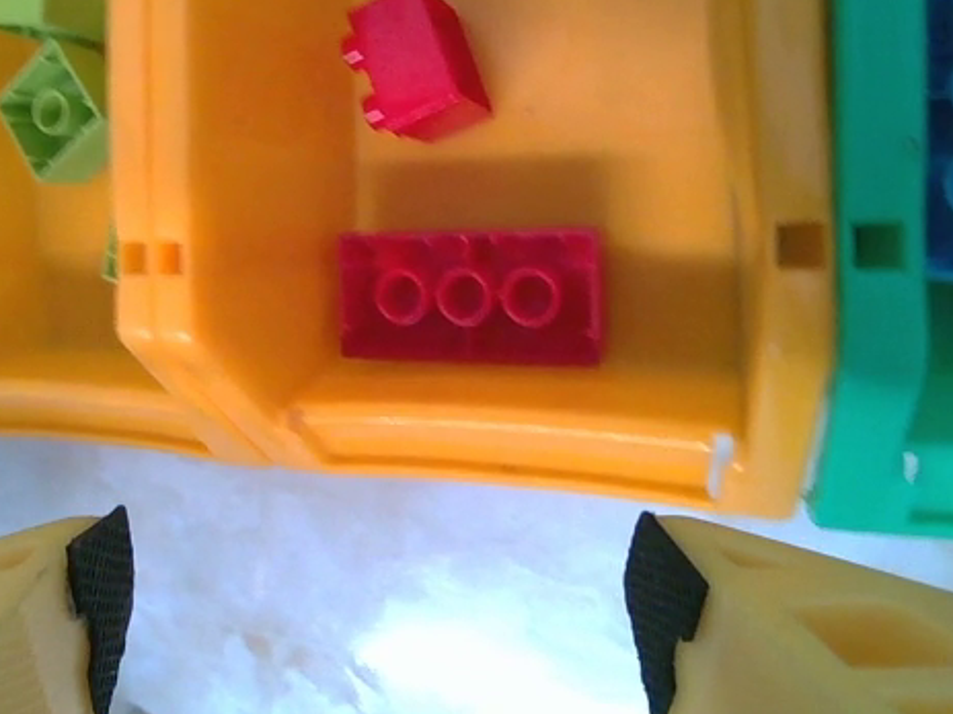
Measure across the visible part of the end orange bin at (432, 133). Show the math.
Real size ≈ 13.0 cm
Opposite edges: (113, 133), (826, 133)
Size in the image = 826 - 113 = 713 px
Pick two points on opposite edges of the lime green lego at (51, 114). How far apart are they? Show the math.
Real size ≈ 4.3 cm
Opposite edges: (49, 39), (54, 181)
Size in the image = √((54 - 49)² + (181 - 39)²) = 142 px
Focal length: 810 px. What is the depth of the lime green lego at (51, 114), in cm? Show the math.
Distance = focal length × real size / size in the image = 810 × 4.3 / 142 = 24.5 cm
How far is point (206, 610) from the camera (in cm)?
25.7
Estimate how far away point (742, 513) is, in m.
0.16
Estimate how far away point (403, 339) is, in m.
0.20
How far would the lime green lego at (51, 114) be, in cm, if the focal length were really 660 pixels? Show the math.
Distance = focal length × real size / size in the image = 660 × 4.3 / 142 = 20.0 cm
